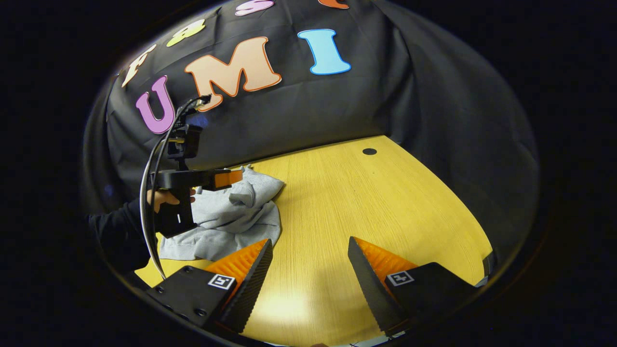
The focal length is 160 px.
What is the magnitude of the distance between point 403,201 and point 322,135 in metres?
0.450

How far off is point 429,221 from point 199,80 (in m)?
0.930

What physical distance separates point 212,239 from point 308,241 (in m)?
0.252

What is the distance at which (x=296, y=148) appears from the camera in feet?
2.202

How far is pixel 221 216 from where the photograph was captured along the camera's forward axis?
13.50 inches

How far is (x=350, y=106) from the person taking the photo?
0.560 metres

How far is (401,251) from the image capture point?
217 mm

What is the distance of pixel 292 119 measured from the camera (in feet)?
1.924

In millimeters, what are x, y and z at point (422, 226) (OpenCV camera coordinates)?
(236, 117, 244)

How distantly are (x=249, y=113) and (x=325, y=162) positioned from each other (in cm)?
38.6

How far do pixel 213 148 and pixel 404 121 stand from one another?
92.0cm

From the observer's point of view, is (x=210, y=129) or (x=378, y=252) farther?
(x=210, y=129)

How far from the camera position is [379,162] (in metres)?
0.477

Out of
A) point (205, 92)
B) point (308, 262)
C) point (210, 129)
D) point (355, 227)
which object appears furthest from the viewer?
point (210, 129)

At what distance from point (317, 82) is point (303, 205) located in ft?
1.698

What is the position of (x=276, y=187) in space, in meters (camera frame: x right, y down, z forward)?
(-0.095, 0.034, 0.449)

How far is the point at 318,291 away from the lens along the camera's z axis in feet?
0.639

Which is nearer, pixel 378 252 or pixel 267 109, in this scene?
pixel 378 252

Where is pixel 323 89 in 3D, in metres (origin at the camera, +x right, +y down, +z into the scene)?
(0.058, -0.394, 0.519)

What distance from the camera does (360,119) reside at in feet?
1.959

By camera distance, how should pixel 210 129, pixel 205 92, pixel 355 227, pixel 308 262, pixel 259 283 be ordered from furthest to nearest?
pixel 210 129 → pixel 205 92 → pixel 355 227 → pixel 308 262 → pixel 259 283

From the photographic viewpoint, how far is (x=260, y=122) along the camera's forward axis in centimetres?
58.2

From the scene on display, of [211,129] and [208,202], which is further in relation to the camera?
[211,129]
